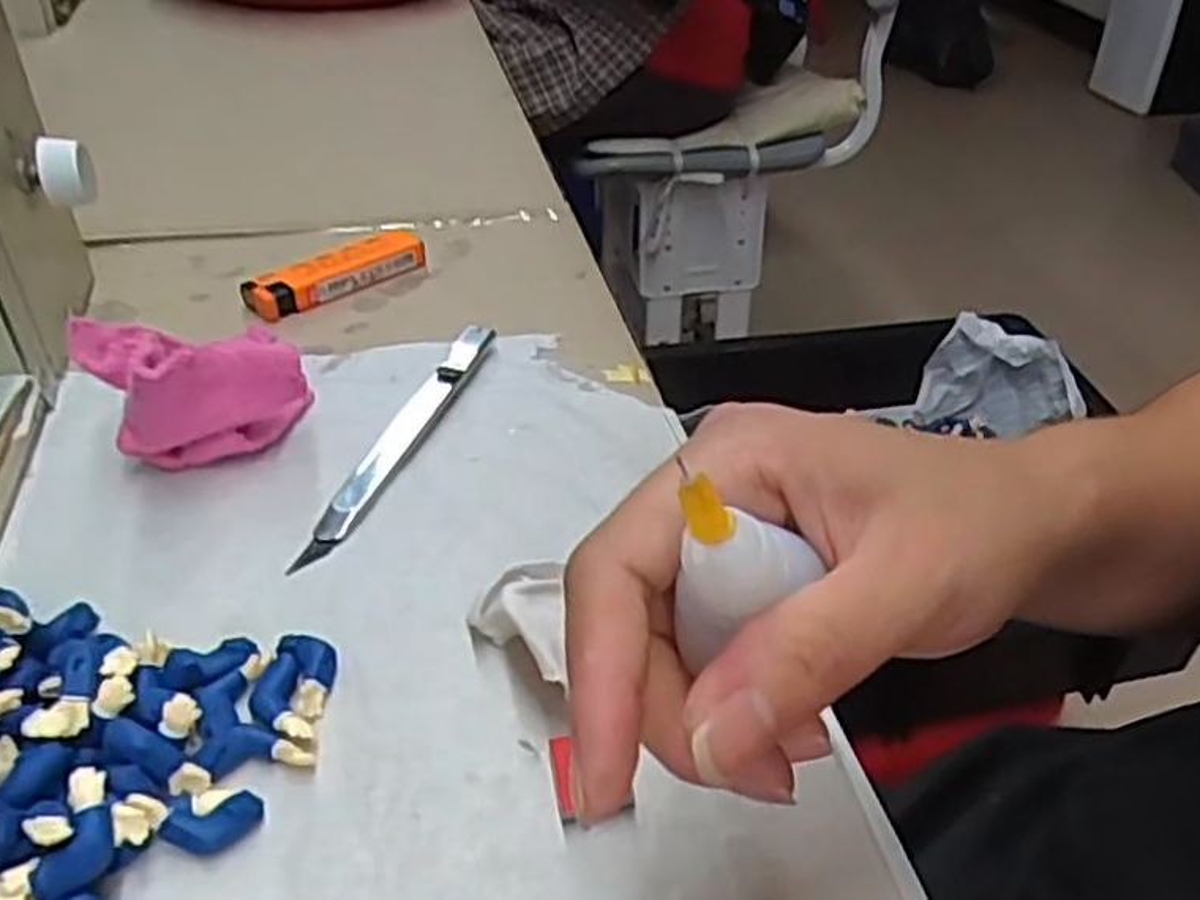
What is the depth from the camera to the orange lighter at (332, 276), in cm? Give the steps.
Edge pixels: (246, 306), (422, 240)
Physical span parallel to the image plane ≈ 8.4 cm
Span in the image = sqrt((422 - 246)^2 + (306 - 240)^2) = 188 px
Focal length ≈ 1020 px
Distance from the camera = focal length * physical span / span in the image = 1020 * 8.4 / 188 = 45.6 cm
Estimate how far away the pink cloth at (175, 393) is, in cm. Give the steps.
Edge pixels: (72, 361), (307, 376)
Physical span parallel to the image plane ≈ 8.0 cm
Span in the image = sqrt((307 - 72)^2 + (376 - 361)^2) = 235 px
Distance from the camera = focal length * physical span / span in the image = 1020 * 8.0 / 235 = 34.7 cm
